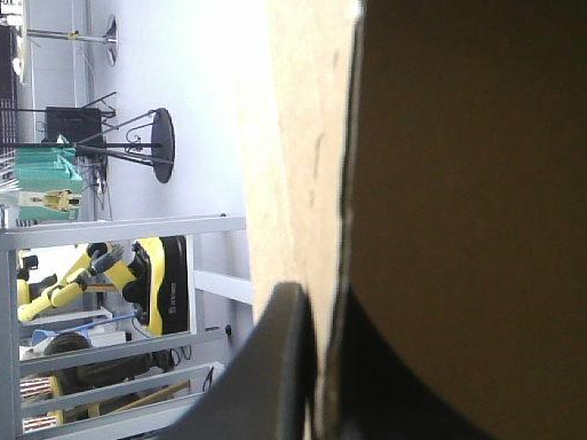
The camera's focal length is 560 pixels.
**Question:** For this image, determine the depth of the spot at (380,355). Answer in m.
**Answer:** Approximately 0.087m.

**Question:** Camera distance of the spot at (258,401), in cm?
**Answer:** Approximately 7.6cm.

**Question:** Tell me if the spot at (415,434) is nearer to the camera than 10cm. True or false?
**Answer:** True.

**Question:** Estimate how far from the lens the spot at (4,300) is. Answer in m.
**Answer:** Approximately 1.642m.

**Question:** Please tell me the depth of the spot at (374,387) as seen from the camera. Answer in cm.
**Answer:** Approximately 7.9cm.

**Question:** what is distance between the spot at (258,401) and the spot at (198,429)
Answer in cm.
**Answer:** Approximately 0.9cm.

